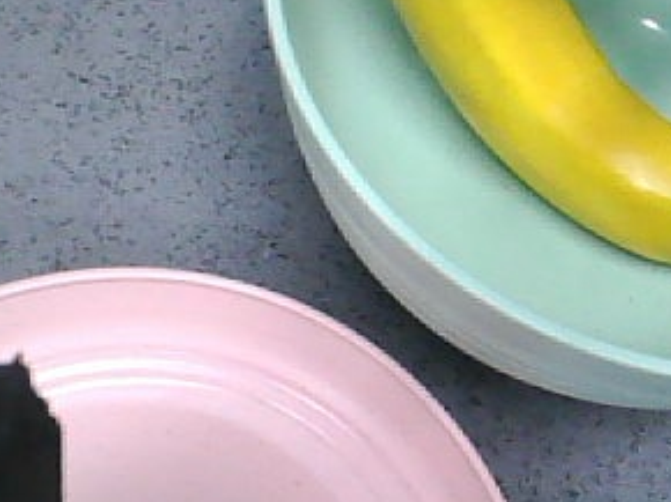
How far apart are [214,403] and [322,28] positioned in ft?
0.34

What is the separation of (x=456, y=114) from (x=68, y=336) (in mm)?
132

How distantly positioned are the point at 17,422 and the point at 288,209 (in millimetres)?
237

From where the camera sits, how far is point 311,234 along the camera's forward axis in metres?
0.34

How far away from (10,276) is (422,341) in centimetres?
11.5

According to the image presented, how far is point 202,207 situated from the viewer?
1.103 feet

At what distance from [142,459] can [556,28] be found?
0.15 m

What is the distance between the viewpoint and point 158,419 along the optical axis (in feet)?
0.98

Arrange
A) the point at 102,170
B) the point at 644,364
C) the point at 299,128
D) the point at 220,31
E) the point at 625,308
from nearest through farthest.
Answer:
the point at 644,364 → the point at 299,128 → the point at 625,308 → the point at 102,170 → the point at 220,31

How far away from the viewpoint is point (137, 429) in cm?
29.7

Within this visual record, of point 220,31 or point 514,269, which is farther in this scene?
point 220,31

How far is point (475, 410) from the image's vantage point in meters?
0.32

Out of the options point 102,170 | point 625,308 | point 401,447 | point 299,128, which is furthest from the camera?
point 102,170

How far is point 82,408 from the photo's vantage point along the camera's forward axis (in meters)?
0.30

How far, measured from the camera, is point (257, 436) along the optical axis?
0.30 meters

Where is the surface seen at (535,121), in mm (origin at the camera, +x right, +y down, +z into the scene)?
(53, -34, 297)

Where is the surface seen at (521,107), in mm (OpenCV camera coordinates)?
(49, -38, 296)

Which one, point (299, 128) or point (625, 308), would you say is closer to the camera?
point (299, 128)

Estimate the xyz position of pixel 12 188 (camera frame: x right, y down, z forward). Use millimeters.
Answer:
(-92, -18, 333)

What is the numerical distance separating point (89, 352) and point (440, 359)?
0.315ft

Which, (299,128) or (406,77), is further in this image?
(406,77)

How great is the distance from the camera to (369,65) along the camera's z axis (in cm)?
33.2

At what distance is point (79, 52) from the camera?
358mm
